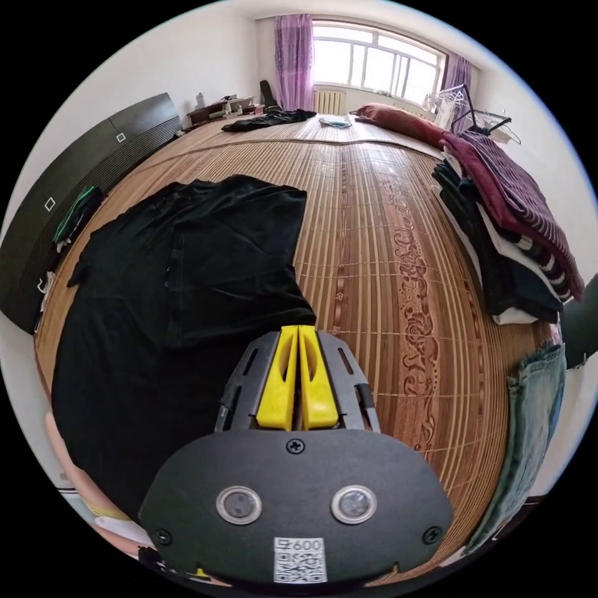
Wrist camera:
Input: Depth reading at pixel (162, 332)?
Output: Approx. 21.1 cm.
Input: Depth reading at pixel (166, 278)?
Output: Approx. 24.8 cm.
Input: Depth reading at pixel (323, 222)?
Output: Approx. 27.6 cm.
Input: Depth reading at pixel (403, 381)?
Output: Approx. 15.8 cm.
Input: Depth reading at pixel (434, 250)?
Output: Approx. 21.9 cm.
